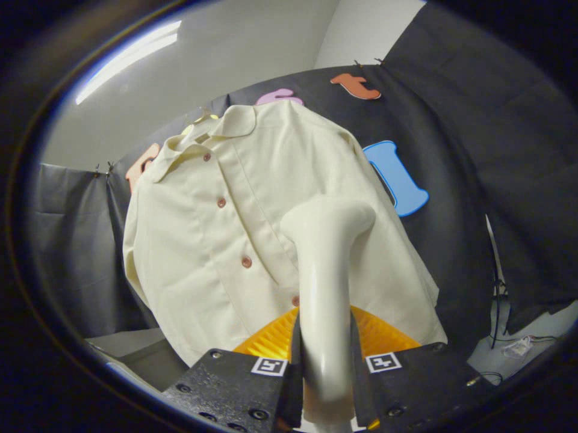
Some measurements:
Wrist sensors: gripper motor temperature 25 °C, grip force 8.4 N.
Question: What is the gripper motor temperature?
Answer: 25 °C

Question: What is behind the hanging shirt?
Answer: Dark cloth is hung up behind the shirt.

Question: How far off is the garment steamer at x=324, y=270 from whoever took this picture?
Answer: The garment steamer at x=324, y=270 has a depth from the camera of 12.7 cm.

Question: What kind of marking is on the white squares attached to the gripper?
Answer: Black-and-white square tag patterns

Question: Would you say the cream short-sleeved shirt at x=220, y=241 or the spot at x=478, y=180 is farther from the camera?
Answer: Seen from the camera, of the cream short-sleeved shirt at x=220, y=241 and the spot at x=478, y=180 the further one is the spot at x=478, y=180.

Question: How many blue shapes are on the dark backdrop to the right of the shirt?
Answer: There is one blue shape.

